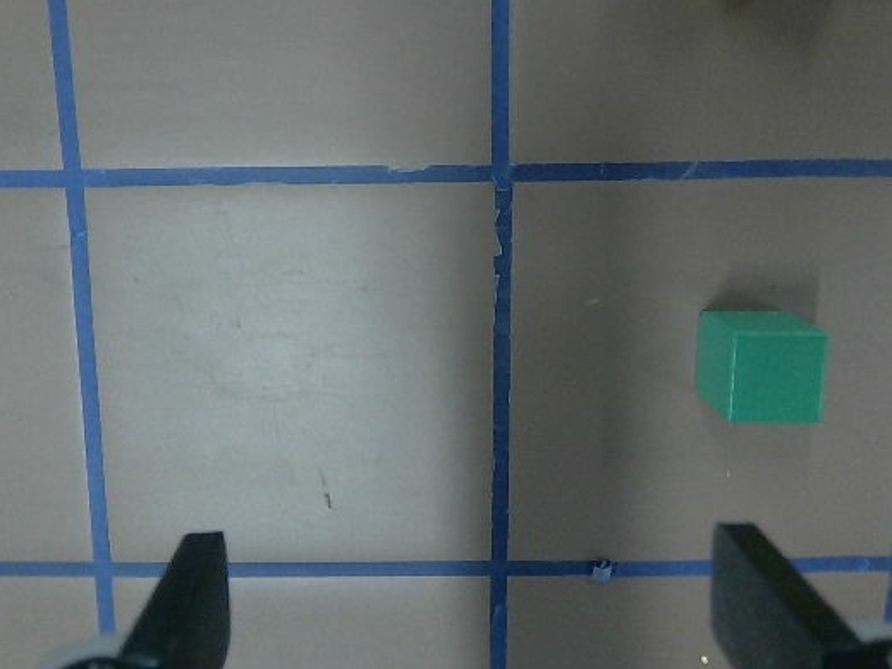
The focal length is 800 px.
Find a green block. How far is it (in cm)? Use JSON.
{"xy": [762, 358], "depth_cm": 40.5}
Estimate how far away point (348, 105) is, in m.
0.436
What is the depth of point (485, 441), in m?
0.468
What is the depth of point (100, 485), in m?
0.476
